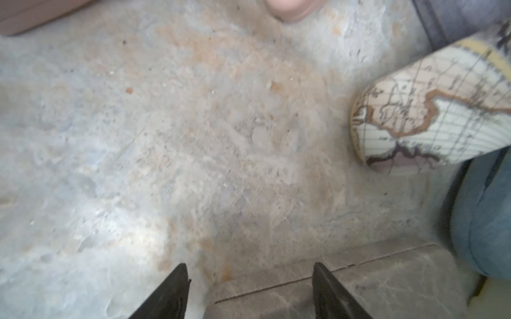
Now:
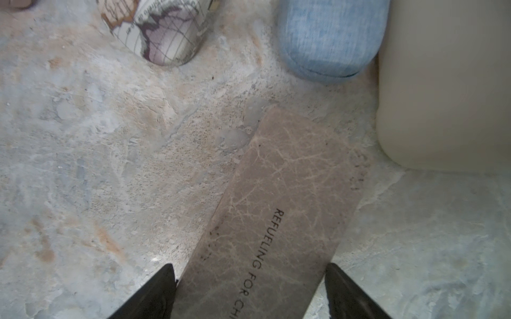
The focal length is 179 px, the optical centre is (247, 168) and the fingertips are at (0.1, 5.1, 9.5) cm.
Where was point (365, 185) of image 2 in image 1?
out of view
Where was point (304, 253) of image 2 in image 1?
out of view
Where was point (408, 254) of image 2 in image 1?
out of view
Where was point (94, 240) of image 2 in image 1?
[217, 274]
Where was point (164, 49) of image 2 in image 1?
[394, 170]
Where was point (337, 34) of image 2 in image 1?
out of view
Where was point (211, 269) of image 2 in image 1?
out of view
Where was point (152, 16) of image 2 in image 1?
[416, 149]
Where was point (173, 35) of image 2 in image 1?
[413, 169]
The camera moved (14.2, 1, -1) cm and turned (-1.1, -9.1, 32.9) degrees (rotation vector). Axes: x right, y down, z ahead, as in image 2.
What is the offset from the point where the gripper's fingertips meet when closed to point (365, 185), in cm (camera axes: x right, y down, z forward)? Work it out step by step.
Same point in image 1: out of view, so can't triangulate
Depth by eye ≈ 9.4 cm
Right of the camera = (x − centre x) × depth ÷ focal length = (365 − 247) × 9.4 ÷ 179 = 6.2 cm
Down from the camera = (y − centre y) × depth ÷ focal length = (185 − 168) × 9.4 ÷ 179 = 0.9 cm
Offset = (right, down, depth) − fingertips = (6.2, 0.9, 9.4) − (0.1, 5.1, 9.5) = (6.1, -4.2, -0.1) cm
Between the fingers? no
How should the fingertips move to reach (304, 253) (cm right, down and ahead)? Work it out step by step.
Same point in image 1: out of view, so can't triangulate
Depth by eye ≈ 9.0 cm
Right of the camera ≈ 2.8 cm
Down from the camera ≈ 3.9 cm
Offset = (right, down, depth) − fingertips = (2.8, 3.9, 9.0) − (0.1, 5.1, 9.5) = (2.7, -1.2, -0.5) cm
Between the fingers? maybe
